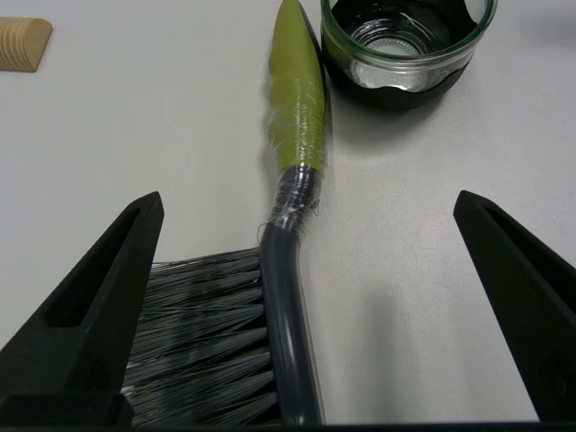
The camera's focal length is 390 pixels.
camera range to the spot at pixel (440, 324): 17 centimeters
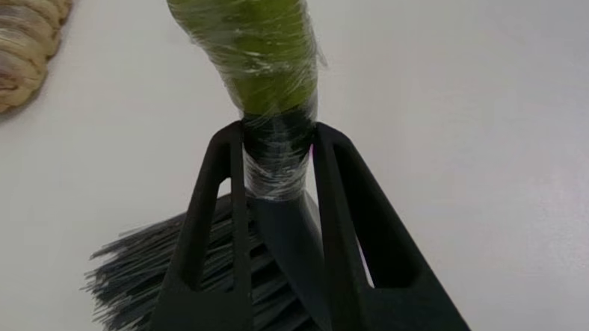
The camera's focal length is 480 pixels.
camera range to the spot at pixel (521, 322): 24 centimeters
